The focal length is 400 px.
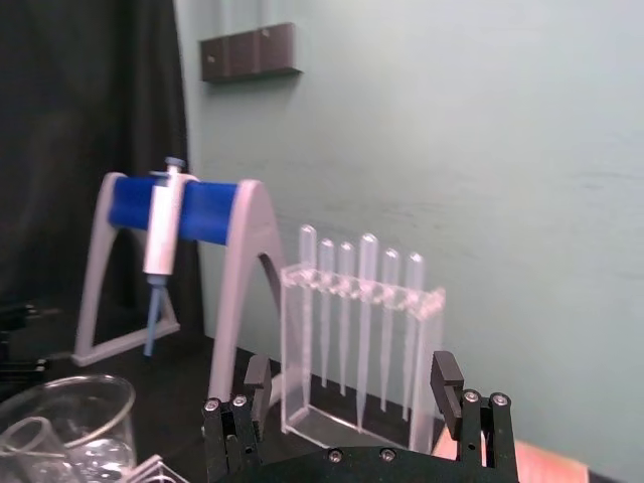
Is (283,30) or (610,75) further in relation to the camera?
(283,30)

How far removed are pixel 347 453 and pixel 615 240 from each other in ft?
2.091

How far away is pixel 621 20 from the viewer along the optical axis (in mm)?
536

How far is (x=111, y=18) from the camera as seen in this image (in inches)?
32.89

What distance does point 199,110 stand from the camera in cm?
98.8

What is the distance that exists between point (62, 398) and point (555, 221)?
0.664m

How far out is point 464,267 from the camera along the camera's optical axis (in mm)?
704

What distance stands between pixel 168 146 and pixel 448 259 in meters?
0.702

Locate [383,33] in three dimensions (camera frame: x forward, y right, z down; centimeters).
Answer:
(71.3, 11.4, -37.8)

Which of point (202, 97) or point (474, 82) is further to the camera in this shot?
point (202, 97)

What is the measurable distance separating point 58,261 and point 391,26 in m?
0.817

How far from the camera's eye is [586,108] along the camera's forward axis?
569mm

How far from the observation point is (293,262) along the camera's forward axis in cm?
91.8

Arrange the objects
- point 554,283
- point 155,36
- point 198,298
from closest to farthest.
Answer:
point 554,283
point 155,36
point 198,298

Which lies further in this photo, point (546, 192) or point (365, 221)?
point (365, 221)

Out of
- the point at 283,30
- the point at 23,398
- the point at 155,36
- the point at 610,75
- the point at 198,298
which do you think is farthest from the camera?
the point at 198,298

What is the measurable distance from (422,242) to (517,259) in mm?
165

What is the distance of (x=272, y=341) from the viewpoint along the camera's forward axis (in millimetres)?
1001

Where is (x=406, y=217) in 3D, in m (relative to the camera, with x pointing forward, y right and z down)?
(0.749, 0.160, -0.046)

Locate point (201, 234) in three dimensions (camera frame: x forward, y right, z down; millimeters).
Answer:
(455, -137, -9)

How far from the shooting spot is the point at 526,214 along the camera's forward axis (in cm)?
63.3

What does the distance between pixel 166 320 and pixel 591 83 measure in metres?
0.759

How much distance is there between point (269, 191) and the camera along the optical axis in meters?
0.920
